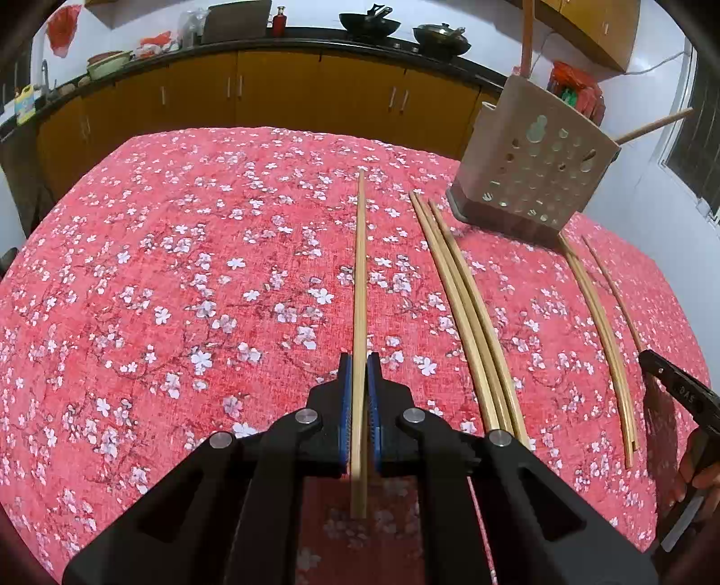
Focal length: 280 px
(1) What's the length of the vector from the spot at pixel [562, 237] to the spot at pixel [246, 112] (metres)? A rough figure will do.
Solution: 1.33 m.
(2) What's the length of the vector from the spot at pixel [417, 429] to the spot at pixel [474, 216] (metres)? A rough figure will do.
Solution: 0.21 m.
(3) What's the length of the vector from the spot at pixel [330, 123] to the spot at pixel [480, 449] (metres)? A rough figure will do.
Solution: 1.36 m.
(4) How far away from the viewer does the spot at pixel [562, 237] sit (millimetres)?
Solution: 273 mm.
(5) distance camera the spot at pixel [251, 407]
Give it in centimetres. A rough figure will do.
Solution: 11 cm.
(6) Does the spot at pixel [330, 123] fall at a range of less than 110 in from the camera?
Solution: Yes.
